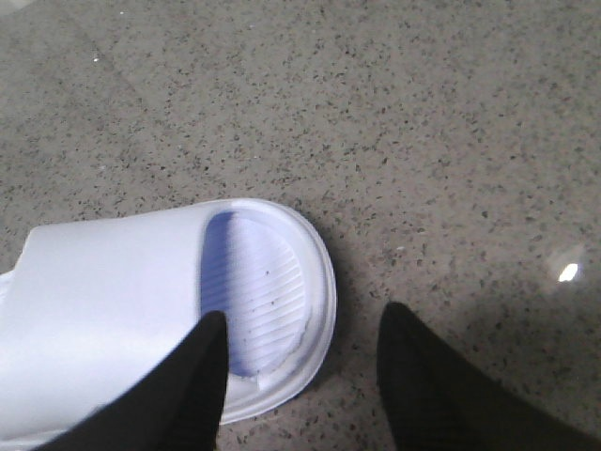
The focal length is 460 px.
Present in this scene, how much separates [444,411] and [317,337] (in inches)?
3.80

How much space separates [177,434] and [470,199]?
0.160 meters

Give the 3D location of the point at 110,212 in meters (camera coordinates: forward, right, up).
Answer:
(0.272, -0.114, 0.002)

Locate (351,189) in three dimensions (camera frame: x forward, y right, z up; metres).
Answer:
(0.220, 0.023, 0.013)

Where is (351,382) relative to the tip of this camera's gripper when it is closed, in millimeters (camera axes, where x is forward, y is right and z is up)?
(60, 18, -32)

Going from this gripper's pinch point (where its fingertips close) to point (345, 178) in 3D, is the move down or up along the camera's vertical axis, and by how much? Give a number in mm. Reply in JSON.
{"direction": "up", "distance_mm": 50}

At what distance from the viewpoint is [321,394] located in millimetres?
179

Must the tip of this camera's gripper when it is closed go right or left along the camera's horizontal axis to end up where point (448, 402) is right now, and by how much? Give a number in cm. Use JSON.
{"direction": "right", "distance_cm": 2.2}

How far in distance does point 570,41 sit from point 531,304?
0.131m

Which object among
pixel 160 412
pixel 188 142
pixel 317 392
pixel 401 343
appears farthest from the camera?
pixel 188 142

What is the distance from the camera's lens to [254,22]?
1.035 ft

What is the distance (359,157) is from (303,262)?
73 mm

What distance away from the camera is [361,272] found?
198 mm

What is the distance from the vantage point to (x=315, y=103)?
0.257 m

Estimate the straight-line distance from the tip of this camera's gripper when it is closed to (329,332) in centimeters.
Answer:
5.0

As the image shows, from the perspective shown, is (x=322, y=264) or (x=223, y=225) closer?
(x=322, y=264)

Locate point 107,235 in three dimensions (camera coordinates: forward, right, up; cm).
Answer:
(19.6, -8.3, -0.8)

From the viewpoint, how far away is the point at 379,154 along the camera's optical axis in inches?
8.82

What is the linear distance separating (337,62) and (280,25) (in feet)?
0.202

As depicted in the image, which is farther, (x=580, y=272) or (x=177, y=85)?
(x=177, y=85)

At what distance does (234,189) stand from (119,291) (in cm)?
8.9

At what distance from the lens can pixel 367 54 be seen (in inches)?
10.26

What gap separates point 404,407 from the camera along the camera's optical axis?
9.4 centimetres

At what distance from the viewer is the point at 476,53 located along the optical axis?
0.768 feet

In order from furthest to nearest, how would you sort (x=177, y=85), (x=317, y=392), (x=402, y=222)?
1. (x=177, y=85)
2. (x=402, y=222)
3. (x=317, y=392)

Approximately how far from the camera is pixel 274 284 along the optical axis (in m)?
0.189

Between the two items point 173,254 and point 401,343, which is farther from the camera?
point 173,254
